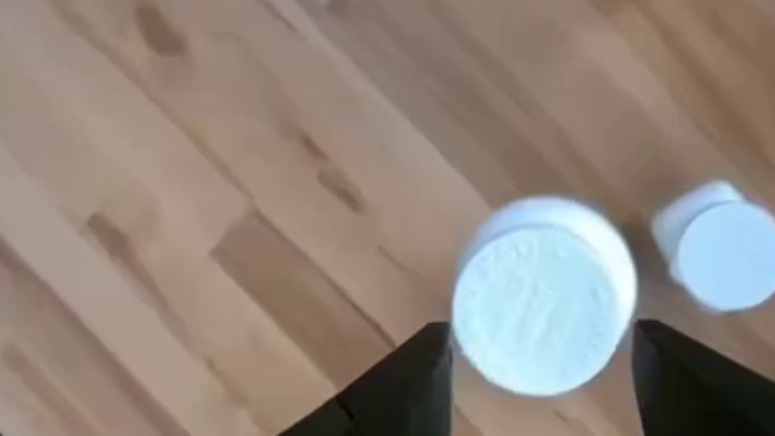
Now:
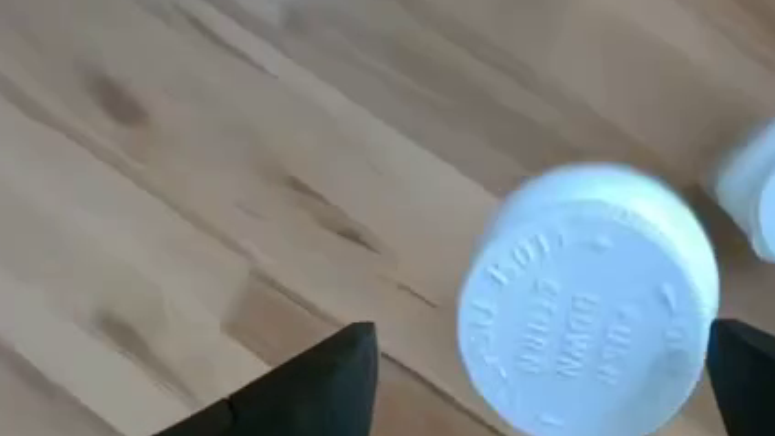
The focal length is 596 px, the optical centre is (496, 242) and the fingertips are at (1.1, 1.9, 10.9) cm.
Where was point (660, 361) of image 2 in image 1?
[587, 339]
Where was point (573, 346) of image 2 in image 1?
[531, 321]
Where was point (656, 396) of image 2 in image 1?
[581, 362]
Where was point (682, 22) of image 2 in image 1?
[652, 88]
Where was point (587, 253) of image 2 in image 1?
[550, 260]
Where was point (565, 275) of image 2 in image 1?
[532, 272]
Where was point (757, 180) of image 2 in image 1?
[681, 226]
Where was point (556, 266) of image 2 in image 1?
[526, 265]
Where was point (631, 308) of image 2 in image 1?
[573, 300]
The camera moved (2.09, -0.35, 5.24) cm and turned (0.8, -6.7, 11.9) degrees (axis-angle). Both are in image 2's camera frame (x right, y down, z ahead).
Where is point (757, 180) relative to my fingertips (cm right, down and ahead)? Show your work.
Same point in image 1: (681, 226)
Lens distortion: small
Without the rotation = (681, 226) rotated by (-0.8, 6.7, -11.9) degrees = (753, 187)
Shift in y = 187 − 180 = 7 px, too small to triangulate
Depth ≈ 16.3 cm
Right of the camera = (x − centre x) × depth / focal length = (757 − 496) × 16.3 / 596 = 7.1 cm
Down from the camera = (y − centre y) × depth / focal length = (180 − 242) × 16.3 / 596 = -1.7 cm
Offset = (right, down, depth) − fingertips = (7.1, -1.7, 16.3) − (1.1, 1.9, 10.9) = (6.0, -3.6, 5.4) cm
Is that point where the fingertips would close? no
